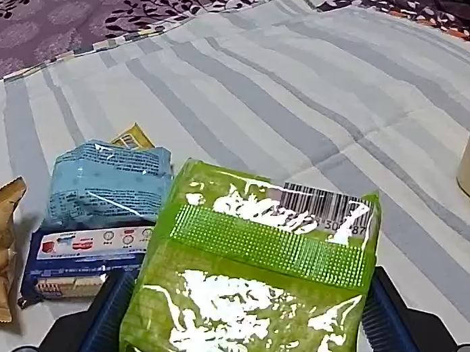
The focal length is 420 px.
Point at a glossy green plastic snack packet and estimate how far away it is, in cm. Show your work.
Pixel: (256, 281)
Opposite edges: (139, 271), (364, 313)
Size in pixels = √((364 − 139)² + (313 − 271)²) = 229 px
True size ≈ 5.7 cm
Distance = focal length × true size / size in pixels = 420 × 5.7 / 229 = 10.5 cm
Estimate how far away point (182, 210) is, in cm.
11.1
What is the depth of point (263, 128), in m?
0.375
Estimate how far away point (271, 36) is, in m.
0.545
